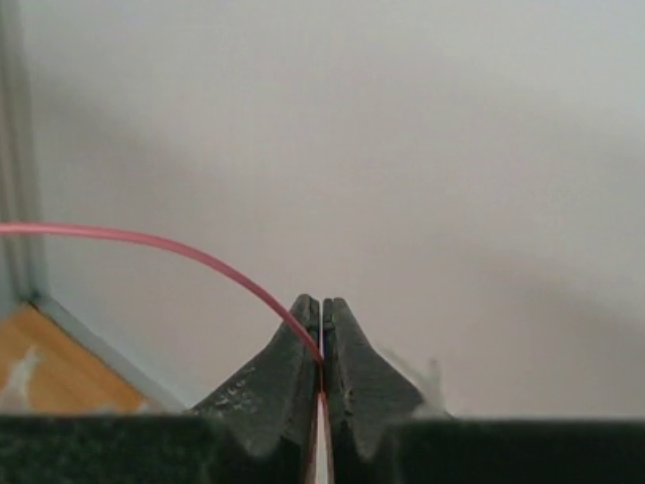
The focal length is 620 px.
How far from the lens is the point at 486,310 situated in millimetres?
408

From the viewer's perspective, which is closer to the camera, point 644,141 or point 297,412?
point 297,412

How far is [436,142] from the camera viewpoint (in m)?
0.382

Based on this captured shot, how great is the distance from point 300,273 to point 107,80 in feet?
0.829

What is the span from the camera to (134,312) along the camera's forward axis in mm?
689

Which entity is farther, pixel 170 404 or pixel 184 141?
pixel 170 404

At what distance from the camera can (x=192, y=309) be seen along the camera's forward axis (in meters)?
0.616

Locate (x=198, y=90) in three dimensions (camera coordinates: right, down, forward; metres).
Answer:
(-0.098, -0.120, 0.491)

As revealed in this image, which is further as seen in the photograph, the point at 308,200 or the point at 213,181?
the point at 213,181

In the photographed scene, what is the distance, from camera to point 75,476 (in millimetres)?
33

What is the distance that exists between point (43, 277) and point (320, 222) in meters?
0.482

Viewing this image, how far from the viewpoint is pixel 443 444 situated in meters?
0.034

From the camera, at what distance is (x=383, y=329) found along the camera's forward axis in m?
0.471

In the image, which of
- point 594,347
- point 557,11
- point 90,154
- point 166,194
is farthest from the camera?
point 90,154

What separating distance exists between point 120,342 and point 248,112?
1.288 feet

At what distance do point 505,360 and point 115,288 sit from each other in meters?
0.452

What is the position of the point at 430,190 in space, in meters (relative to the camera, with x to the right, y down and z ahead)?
(0.069, -0.033, 0.398)

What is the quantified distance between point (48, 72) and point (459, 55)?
0.444 meters

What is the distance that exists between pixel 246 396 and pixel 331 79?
0.349 m

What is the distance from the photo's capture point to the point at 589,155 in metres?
0.329

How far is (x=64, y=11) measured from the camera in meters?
0.559

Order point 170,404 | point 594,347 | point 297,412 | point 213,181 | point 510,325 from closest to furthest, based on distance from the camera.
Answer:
point 297,412
point 594,347
point 510,325
point 213,181
point 170,404

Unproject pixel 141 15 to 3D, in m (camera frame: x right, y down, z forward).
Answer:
(-0.146, -0.183, 0.498)
